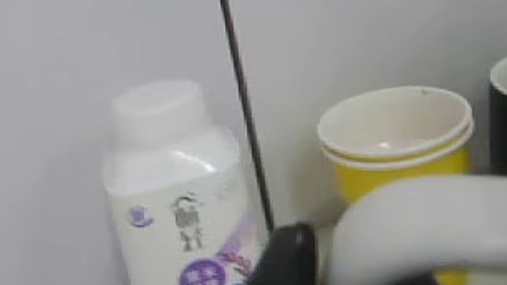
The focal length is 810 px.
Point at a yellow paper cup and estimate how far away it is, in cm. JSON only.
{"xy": [391, 135], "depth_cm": 40.1}
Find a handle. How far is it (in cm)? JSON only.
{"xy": [416, 226], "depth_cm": 9.3}
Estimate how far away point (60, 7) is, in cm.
38.4
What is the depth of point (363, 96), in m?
0.409
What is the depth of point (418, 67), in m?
0.459
